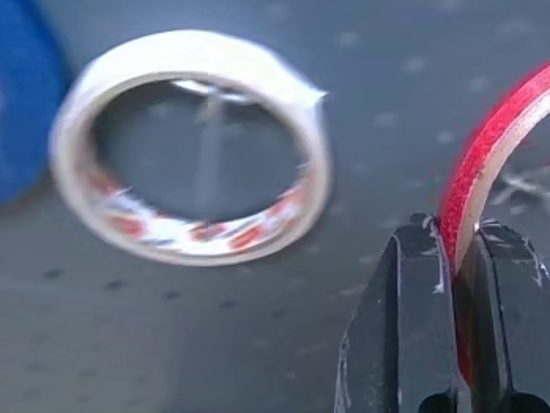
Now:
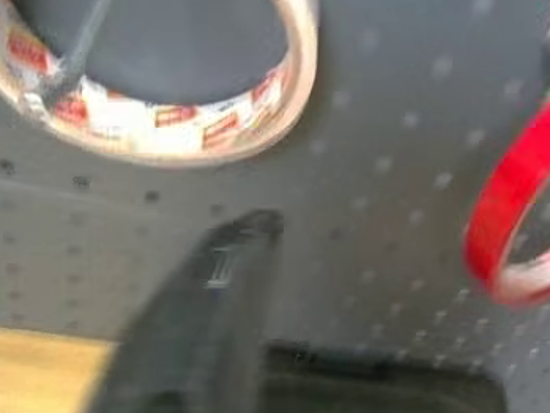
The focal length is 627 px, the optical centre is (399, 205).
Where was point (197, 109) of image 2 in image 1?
[227, 223]
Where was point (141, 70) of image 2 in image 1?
[187, 195]
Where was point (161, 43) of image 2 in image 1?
[206, 175]
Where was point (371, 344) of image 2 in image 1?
out of view
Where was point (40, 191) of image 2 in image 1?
[79, 295]
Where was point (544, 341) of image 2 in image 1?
hidden
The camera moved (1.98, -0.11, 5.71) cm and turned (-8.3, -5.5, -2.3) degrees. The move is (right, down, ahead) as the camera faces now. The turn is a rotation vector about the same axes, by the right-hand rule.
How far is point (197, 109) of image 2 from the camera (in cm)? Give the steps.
Same point in image 1: (227, 223)
Lens distortion: small
Without the rotation = (227, 223) rotated by (8.3, 5.5, 2.3) degrees = (291, 127)
Disparity in x = 291 - 197 = 94 px
Pixels from centre = 291 - 399 = -108 px
Depth = (focal length · move right - pixels from centre · move ahead) / disparity = (627 · 1.98 - (-108) · 5.71) / 94 = (1241.46 - (-616.68)) / 94 = 1858.14 / 94 = 19.8 cm
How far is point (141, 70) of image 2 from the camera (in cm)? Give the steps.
Same point in image 1: (187, 195)
Lens distortion: small
Without the rotation = (187, 195) rotated by (8.3, 5.5, 2.3) degrees = (252, 98)
Disparity in x = 252 - 141 = 111 px
Pixels from centre = 252 - 399 = -147 px
Depth = (focal length · move right - pixels from centre · move ahead) / disparity = (627 · 1.98 - (-147) · 5.71) / 111 = (1241.46 - (-839.37)) / 111 = 2080.83 / 111 = 18.7 cm
